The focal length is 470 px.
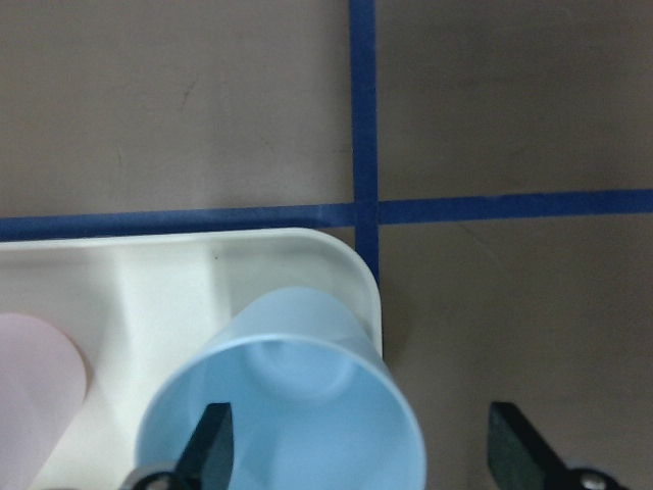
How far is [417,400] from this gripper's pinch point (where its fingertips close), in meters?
0.062

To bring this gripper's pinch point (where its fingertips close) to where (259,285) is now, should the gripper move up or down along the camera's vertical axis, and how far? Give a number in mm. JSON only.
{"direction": "up", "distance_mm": 41}

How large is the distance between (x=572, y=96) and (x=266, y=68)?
12.2 cm

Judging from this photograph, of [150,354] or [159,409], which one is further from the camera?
[150,354]

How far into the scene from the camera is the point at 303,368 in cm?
20.7

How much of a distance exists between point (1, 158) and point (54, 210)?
2.9 centimetres

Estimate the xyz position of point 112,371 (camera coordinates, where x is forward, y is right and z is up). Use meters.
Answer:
(0.208, -0.095, -0.055)

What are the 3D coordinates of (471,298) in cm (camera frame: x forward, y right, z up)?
(20.5, 6.2, -2.2)

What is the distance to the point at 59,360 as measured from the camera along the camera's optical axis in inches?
7.31

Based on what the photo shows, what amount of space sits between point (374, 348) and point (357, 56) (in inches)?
4.47

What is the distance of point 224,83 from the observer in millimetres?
187

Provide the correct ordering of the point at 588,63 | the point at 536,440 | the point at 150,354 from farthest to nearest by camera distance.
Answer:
the point at 150,354, the point at 588,63, the point at 536,440

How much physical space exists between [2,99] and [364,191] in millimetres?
149

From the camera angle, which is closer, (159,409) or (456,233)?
(159,409)

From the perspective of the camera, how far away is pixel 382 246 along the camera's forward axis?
0.200 meters

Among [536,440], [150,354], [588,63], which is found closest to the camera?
[536,440]

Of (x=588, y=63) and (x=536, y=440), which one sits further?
(x=588, y=63)

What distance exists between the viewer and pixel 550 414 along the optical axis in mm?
216

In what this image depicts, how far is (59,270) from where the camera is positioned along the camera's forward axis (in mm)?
198

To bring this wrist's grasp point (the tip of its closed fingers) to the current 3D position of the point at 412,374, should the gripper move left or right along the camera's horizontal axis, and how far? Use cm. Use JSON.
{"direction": "right", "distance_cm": 2.5}

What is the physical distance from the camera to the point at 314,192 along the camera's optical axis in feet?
0.641

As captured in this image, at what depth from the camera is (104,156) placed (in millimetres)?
192

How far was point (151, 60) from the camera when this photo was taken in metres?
0.185

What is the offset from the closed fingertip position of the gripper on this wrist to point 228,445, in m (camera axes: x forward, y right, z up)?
(-0.022, -0.042, -0.001)

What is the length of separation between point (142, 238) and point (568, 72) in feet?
0.602

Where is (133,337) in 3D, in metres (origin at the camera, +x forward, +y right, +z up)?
(0.205, -0.085, -0.039)

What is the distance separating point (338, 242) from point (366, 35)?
0.267ft
